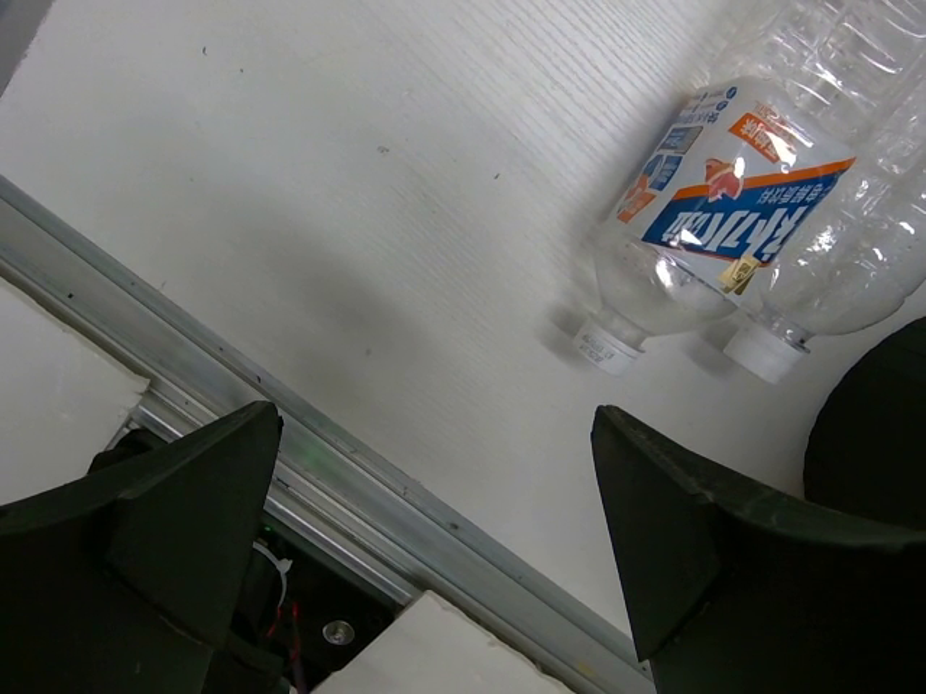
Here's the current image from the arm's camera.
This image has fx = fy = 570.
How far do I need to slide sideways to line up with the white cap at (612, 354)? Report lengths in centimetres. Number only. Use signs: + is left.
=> -7.9
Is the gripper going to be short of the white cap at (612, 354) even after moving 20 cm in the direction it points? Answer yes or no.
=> No
